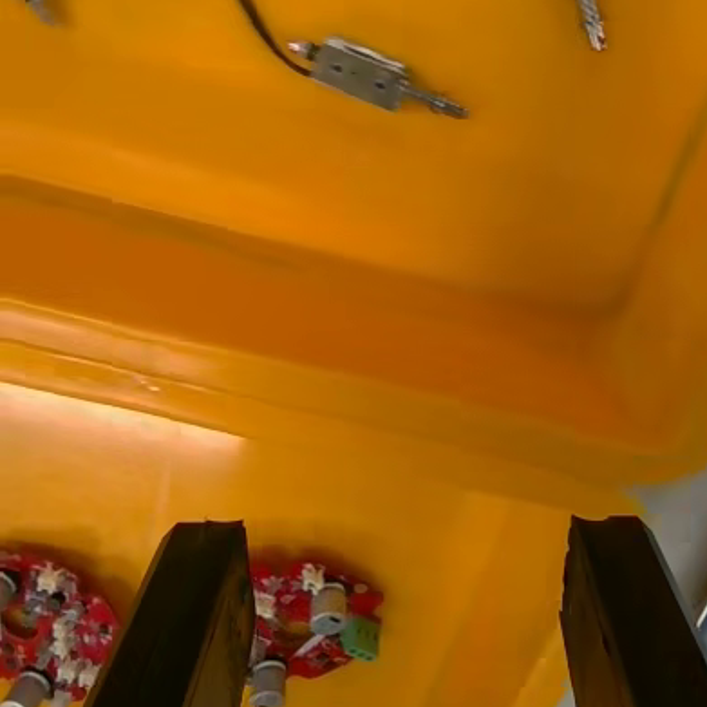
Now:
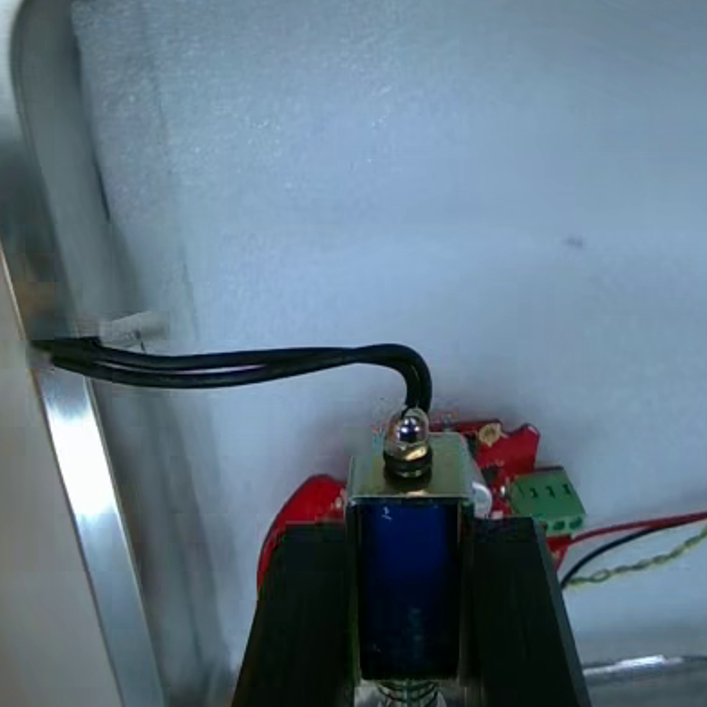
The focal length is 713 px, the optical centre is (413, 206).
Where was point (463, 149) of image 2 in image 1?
out of view
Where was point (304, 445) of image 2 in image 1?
out of view
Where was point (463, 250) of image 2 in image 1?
out of view
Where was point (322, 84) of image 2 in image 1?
out of view
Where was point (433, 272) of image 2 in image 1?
out of view
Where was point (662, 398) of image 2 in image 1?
out of view
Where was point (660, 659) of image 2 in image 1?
out of view
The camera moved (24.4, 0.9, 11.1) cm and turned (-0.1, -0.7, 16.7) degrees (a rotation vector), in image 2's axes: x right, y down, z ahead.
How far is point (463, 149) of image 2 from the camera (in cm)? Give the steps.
Match in image 1: out of view, so can't triangulate
Estimated depth ~ 16.8 cm
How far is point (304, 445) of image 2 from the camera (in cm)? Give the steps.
Match in image 1: out of view, so can't triangulate
Estimated depth ~ 19.2 cm
